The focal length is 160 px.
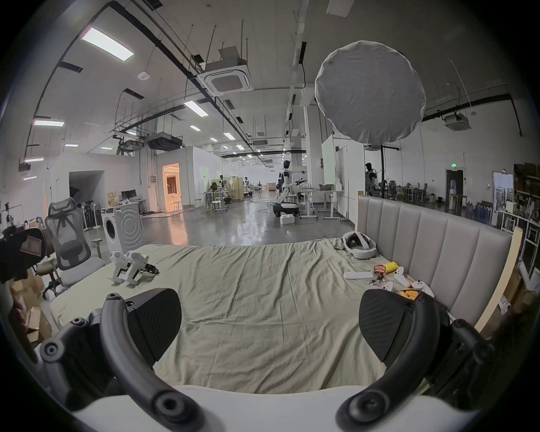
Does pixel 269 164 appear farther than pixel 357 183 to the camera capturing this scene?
Yes

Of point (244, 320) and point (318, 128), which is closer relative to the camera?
point (244, 320)

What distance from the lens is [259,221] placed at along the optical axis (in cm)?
423.7

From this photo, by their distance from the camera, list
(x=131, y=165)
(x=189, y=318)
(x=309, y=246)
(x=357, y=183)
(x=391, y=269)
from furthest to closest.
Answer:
(x=131, y=165)
(x=357, y=183)
(x=309, y=246)
(x=391, y=269)
(x=189, y=318)

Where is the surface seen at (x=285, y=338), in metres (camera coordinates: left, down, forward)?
(-0.048, 0.384, 0.411)

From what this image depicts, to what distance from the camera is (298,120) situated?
6.60 metres

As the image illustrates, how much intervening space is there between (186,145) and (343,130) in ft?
26.46

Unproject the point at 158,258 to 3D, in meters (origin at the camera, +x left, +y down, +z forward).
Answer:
(0.813, 0.312, 0.977)

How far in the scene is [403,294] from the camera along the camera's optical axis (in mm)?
479

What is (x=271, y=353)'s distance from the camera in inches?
14.16

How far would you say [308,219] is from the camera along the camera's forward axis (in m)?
4.11

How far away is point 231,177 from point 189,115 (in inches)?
146.65

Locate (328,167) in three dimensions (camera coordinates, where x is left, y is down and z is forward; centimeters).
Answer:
(-161.6, -132.6, 413.9)

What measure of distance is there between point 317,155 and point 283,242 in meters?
4.42

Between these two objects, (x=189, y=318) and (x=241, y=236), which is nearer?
(x=189, y=318)

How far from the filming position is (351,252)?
90.8 cm

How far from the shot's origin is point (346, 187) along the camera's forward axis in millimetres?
3525

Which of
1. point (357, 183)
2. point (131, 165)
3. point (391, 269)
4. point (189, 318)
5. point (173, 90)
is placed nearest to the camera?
point (189, 318)

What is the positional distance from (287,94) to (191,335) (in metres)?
7.88

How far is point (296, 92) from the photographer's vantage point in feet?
17.70

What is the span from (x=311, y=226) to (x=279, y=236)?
2.719 ft

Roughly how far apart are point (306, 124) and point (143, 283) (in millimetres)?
6796

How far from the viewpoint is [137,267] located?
683 millimetres
